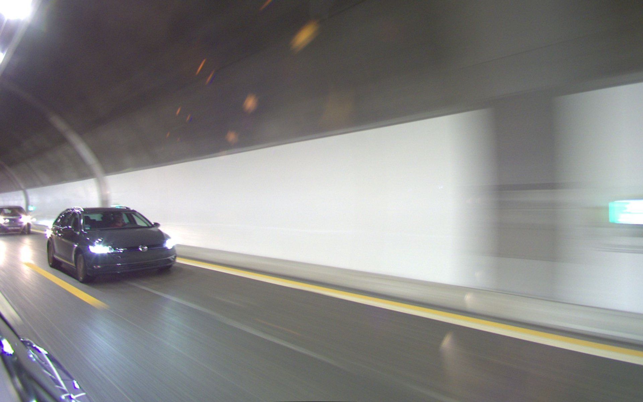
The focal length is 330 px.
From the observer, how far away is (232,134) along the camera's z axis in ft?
32.7

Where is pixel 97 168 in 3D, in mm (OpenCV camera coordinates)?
(-11670, -1654, 17847)

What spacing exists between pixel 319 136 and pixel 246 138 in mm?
2668

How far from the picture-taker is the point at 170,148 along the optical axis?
12.5m

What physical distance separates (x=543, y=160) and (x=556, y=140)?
32 cm

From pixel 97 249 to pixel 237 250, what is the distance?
12.2ft

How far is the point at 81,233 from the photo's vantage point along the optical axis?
767cm

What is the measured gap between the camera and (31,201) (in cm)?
3058

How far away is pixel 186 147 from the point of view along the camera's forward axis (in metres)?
11.8

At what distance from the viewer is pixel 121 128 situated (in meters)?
13.9

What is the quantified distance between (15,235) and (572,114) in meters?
24.2

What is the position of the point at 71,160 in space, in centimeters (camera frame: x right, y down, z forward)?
(-1458, -224, 1987)

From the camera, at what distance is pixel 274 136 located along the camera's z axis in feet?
29.3

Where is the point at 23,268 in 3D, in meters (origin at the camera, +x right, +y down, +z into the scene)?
(-7.15, 1.62, 8.15)

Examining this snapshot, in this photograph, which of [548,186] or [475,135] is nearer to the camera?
[548,186]

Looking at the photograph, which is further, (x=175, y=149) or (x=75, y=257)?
(x=175, y=149)

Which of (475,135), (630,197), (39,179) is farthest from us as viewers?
(39,179)

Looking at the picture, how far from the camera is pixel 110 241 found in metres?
7.80

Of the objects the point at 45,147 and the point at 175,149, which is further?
the point at 45,147

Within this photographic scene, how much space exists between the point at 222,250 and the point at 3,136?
910 inches

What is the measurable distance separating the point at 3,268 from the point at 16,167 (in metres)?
27.3

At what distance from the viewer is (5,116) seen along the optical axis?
63.0 feet

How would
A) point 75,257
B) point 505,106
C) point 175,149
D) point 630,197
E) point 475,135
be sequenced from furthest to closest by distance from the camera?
point 175,149, point 75,257, point 475,135, point 505,106, point 630,197
